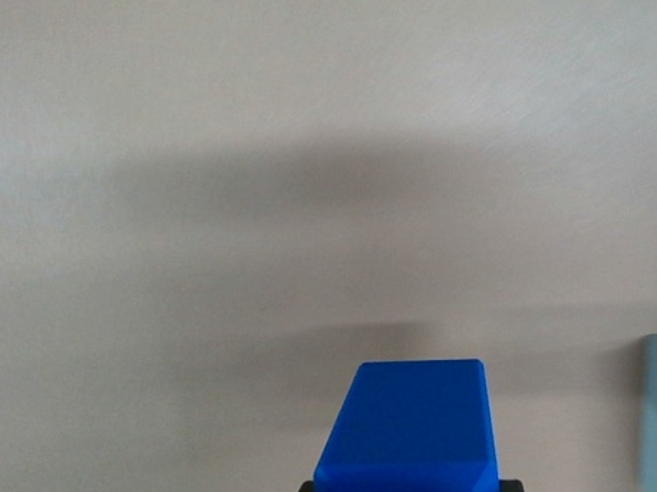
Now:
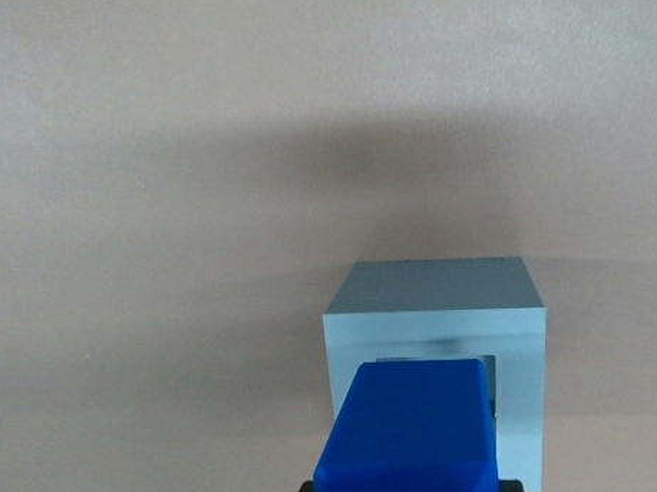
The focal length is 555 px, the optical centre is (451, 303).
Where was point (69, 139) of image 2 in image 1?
[355, 210]
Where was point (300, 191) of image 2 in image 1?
[599, 261]
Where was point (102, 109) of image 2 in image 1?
[396, 178]
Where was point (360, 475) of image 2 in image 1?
moved
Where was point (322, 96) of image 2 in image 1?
[636, 162]
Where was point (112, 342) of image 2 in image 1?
hidden
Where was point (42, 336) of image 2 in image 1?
[291, 420]
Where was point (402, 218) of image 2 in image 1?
out of view
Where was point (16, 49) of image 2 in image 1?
[314, 117]
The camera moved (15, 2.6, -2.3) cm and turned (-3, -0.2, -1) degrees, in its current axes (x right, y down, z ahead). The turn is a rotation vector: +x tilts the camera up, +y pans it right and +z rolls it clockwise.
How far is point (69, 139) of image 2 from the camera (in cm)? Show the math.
In image 1: (355, 210)
Lens distortion: small
Without the rotation = (355, 210) rotated by (3, 0.2, 1) degrees = (358, 178)
Shift in x = 358 - 69 = 289 px
Pixels from centre = 358 - 451 = -93 px
Depth = (focal length · move right - pixels from centre · move ahead) / shift = (555 · 15 - (-93) · (-2.3)) / 289 = (8325 - 213.9) / 289 = 8111.1 / 289 = 28.1 cm
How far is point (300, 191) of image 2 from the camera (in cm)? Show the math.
In image 1: (599, 261)
Lens distortion: small
Without the rotation = (599, 261) rotated by (3, 0.2, 1) degrees = (603, 234)
Shift in x = 603 - 300 = 303 px
Pixels from centre = 603 - 451 = 152 px
Depth = (focal length · move right - pixels from centre · move ahead) / shift = (555 · 15 - 152 · (-2.3)) / 303 = (8325 - (-349.6)) / 303 = 8674.6 / 303 = 28.6 cm
